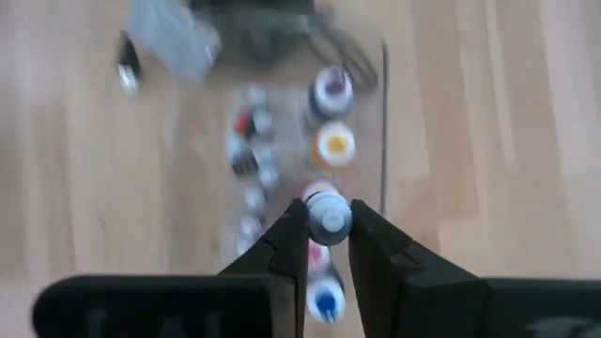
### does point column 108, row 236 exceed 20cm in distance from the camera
yes

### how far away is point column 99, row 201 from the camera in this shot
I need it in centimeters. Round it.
Point column 99, row 201 sits about 31cm away.

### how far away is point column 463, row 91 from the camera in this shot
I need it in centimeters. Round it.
Looks like 33cm.

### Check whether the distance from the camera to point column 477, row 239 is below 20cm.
no

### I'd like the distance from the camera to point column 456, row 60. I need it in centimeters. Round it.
I'd say 33cm.

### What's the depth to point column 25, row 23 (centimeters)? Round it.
About 32cm.

